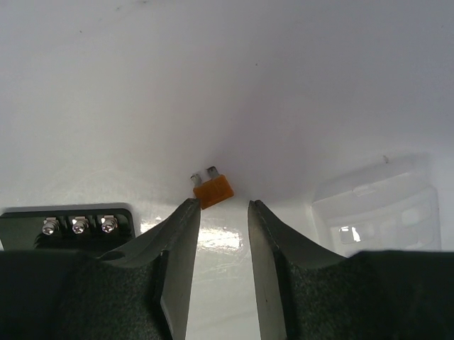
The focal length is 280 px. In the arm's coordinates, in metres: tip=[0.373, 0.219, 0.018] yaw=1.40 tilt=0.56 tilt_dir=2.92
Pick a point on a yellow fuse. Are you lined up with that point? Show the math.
Yellow fuse: at (213, 191)
Spot straight below the gripper: (218, 205)
Offset right in the image: about -0.003 m
Offset up in the image: about 0.009 m
Image right, in the arm's axes = (cos(yaw), sin(yaw)) = (cos(1.40), sin(1.40)) = (0.170, 0.985)
Image up, in the arm's axes = (-sin(yaw), cos(yaw)) = (-0.985, 0.170)
Move = offset right * image right + offset up * image up = -0.003 * (0.170, 0.985) + 0.009 * (-0.985, 0.170) = (-0.009, -0.001) m
New position = tip + move = (0.373, 0.219) + (-0.009, -0.001) = (0.364, 0.218) m
Length of the move = sqrt((-0.009)^2 + (-0.001)^2) = 0.009 m
Lined up (within 0.02 m)? 0.009 < 0.02, so yes
